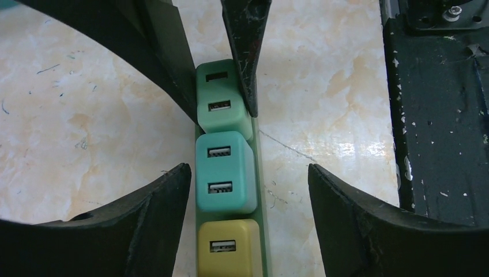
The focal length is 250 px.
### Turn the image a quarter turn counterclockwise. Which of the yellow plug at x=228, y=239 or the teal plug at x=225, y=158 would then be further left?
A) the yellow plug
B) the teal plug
B

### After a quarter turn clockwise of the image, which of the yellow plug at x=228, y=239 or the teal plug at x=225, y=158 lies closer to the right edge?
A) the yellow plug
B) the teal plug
B

